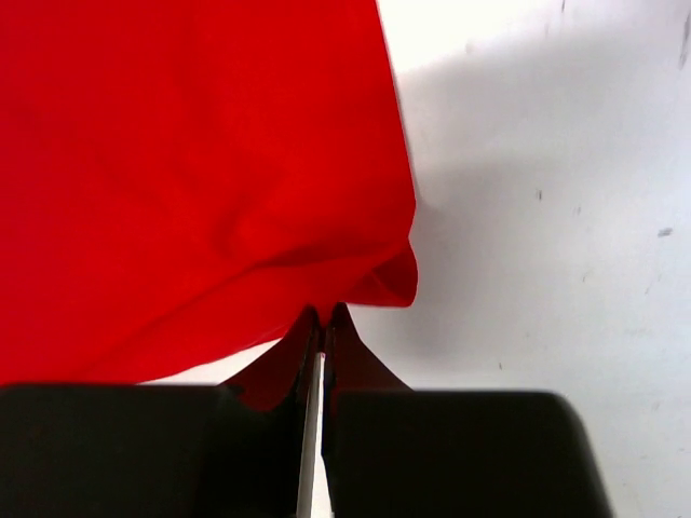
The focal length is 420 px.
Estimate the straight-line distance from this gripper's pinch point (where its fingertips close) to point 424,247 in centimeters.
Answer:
6.0

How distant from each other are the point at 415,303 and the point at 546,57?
11.2 centimetres

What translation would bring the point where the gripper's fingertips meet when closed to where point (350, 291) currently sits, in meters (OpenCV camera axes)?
(0.008, -0.004, 0.048)

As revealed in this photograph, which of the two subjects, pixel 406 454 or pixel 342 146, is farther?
pixel 342 146

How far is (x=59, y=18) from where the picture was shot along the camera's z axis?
165mm

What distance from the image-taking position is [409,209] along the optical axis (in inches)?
6.98

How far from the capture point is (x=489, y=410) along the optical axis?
0.032m

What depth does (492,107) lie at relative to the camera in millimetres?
157

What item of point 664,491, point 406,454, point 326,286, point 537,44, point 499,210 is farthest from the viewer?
point 664,491

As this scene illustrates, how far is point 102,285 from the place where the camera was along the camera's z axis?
22.3 cm

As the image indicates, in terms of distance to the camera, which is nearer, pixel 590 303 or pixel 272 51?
pixel 272 51

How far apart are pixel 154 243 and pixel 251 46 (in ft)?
0.335

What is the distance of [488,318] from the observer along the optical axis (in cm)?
19.7

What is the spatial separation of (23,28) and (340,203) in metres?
0.145

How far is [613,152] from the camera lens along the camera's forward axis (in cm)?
15.7

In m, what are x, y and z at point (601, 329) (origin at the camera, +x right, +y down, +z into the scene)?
(0.116, 0.029, 0.190)

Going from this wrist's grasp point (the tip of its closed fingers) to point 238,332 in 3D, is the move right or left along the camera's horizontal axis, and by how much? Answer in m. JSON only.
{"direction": "left", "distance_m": 0.050}

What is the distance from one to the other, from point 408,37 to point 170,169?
4.44 inches

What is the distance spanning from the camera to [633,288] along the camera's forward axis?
0.179m

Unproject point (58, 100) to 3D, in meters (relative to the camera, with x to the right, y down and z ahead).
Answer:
(-0.123, -0.071, 0.180)

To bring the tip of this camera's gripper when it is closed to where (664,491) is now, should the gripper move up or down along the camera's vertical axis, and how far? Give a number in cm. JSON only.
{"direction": "down", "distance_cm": 10.7}

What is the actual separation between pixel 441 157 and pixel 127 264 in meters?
0.161

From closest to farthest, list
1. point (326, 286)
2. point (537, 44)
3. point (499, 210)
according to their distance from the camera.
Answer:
point (537, 44)
point (499, 210)
point (326, 286)

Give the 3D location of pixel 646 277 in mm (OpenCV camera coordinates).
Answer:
(127, 5, 177)

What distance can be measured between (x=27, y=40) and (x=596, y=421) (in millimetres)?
313

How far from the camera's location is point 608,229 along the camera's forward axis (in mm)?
170

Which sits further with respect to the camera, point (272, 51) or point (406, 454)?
point (272, 51)
